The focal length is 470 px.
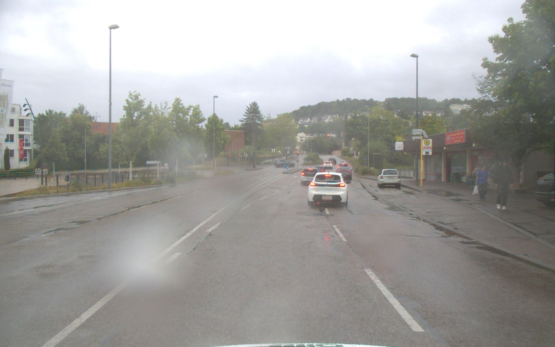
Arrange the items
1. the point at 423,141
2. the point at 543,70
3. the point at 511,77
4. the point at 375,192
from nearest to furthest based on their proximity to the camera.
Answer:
the point at 543,70, the point at 511,77, the point at 375,192, the point at 423,141

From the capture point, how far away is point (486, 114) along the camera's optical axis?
3011cm

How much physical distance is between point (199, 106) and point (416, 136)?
23333 millimetres

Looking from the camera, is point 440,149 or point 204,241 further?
point 440,149

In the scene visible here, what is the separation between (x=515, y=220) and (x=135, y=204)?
1414 cm

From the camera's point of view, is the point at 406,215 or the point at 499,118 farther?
the point at 499,118

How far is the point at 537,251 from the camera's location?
30.9ft

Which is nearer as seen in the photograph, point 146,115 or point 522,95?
point 522,95

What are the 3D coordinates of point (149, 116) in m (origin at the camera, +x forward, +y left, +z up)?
(33.90, 9.60, 3.74)

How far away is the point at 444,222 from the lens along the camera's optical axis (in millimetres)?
14463

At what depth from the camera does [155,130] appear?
38868 millimetres

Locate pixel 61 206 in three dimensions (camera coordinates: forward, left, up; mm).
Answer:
(17664, 8354, -1269)

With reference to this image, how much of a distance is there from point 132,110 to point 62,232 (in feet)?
78.1

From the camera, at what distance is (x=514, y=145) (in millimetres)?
26726

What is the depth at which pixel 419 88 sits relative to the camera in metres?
37.4

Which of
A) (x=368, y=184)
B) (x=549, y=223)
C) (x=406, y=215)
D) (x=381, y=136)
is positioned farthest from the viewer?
(x=381, y=136)

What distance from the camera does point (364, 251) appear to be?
9041mm

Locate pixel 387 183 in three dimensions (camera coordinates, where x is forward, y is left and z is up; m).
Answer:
(38.05, -8.63, -0.98)

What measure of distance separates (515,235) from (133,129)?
27414mm

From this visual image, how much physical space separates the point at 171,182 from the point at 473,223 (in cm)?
2754

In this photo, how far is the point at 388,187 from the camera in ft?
117

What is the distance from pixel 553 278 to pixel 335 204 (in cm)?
1338

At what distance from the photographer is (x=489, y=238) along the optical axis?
11.4 meters
